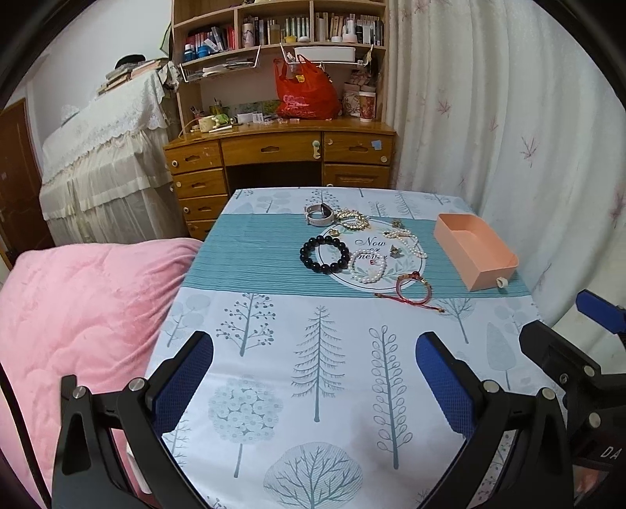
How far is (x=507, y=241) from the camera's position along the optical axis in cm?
42.4

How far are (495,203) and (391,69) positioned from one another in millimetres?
926

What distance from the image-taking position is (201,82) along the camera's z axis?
1152 millimetres

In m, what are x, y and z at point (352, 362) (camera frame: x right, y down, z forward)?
(0.051, 0.121, 0.284)

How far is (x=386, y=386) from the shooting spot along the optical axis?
255mm

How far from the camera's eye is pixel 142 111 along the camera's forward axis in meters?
0.88

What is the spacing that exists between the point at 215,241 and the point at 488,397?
1.640 feet

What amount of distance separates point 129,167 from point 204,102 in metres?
0.70

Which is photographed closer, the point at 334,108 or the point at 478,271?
the point at 478,271

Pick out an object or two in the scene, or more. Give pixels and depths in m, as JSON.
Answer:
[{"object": "pale watch", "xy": [319, 214], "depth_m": 0.530}, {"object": "table", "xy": [273, 392], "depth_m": 0.257}]

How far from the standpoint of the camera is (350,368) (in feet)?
0.91

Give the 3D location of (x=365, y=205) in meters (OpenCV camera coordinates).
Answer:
(0.129, -0.145, 0.559)

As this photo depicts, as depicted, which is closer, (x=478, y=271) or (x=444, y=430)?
(x=444, y=430)

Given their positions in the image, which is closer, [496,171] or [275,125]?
[496,171]

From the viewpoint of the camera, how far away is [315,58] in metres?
0.89

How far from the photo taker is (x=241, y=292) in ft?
1.22

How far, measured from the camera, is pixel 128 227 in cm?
120.4

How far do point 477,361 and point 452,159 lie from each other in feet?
2.24
